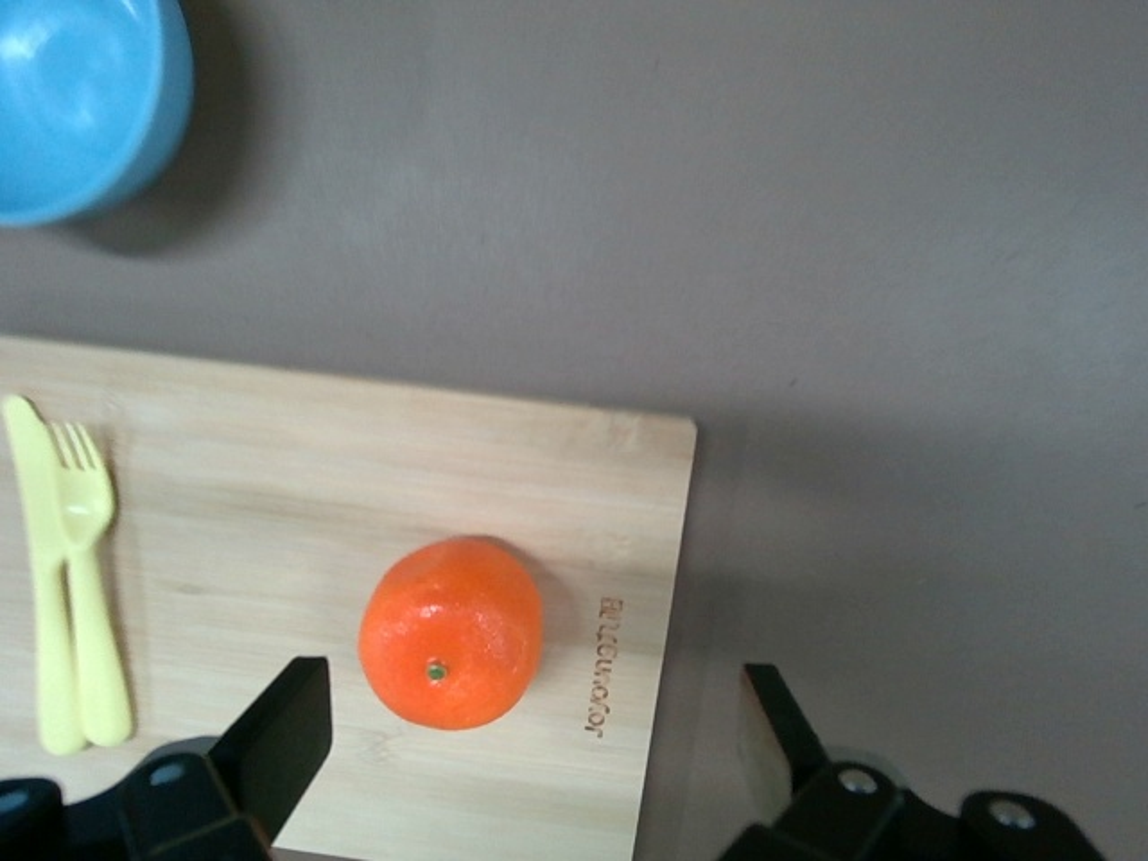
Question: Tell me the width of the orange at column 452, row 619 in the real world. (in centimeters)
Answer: Roughly 7.2 centimeters.

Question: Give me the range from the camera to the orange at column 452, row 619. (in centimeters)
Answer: Roughly 26.4 centimeters.

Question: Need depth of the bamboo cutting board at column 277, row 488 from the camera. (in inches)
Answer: Roughly 12.4 inches.

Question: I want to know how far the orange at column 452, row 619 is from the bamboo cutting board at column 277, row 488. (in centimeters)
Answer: Roughly 11.2 centimeters.

